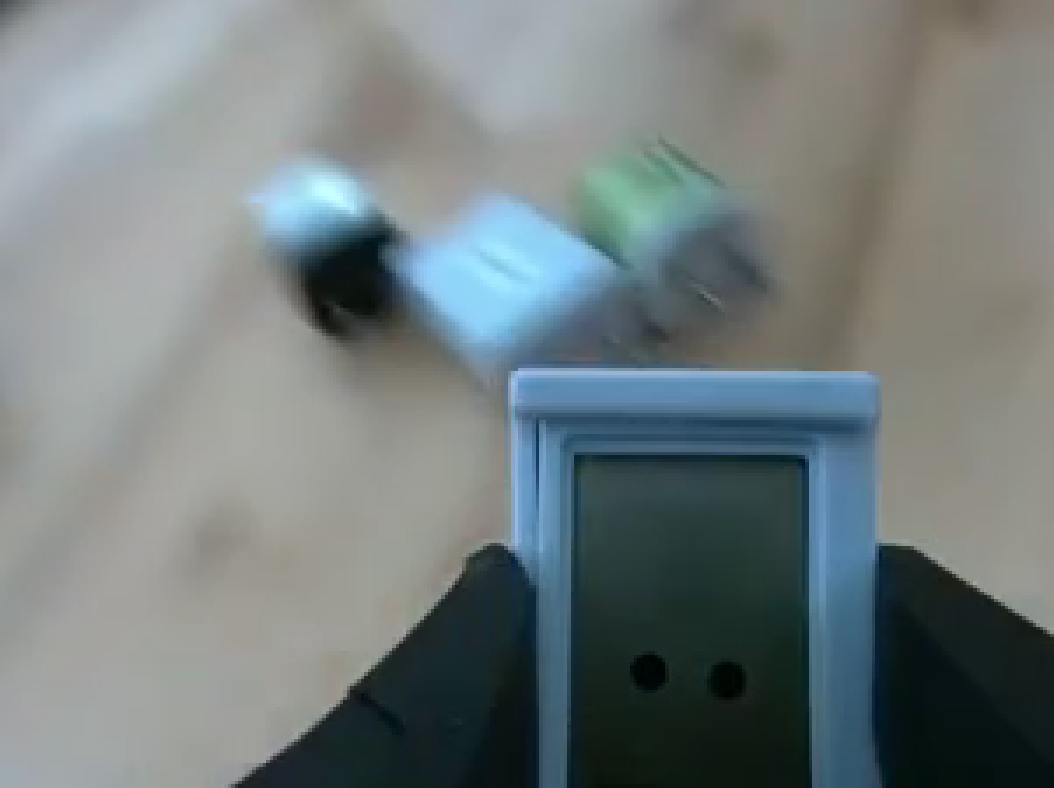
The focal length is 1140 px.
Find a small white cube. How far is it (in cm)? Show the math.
Position in the image: (519, 295)
Edges: (464, 363), (586, 242)
Size in pixels = √((586 − 464)² + (363 − 242)²) = 172 px
True size ≈ 4.0 cm
Depth = focal length × true size / size in pixels = 1140 × 4.0 / 172 = 26.5 cm
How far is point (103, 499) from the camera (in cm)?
27.0
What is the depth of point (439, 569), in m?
0.233
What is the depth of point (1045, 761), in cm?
6.8
